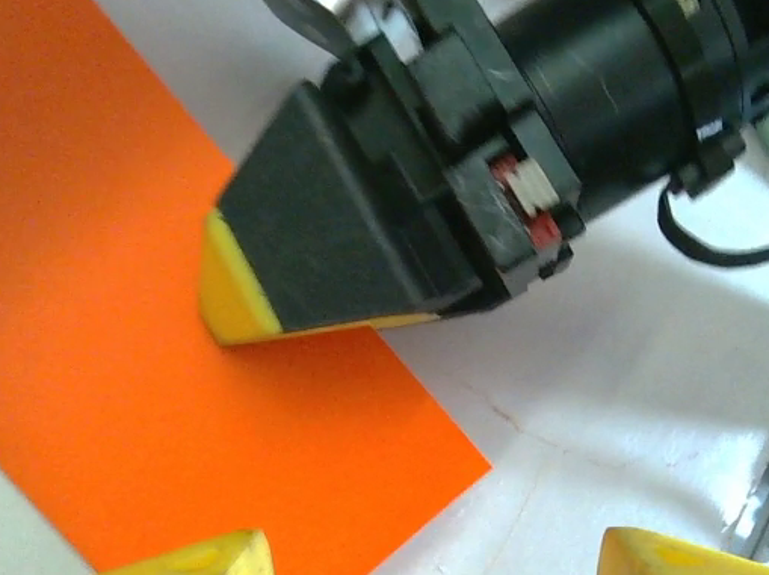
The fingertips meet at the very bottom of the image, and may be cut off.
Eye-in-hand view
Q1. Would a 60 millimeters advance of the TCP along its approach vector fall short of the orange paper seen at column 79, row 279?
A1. yep

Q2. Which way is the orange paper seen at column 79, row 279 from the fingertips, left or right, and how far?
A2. 104 millimeters to the left

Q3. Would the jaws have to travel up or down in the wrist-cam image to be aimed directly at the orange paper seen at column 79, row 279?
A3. up

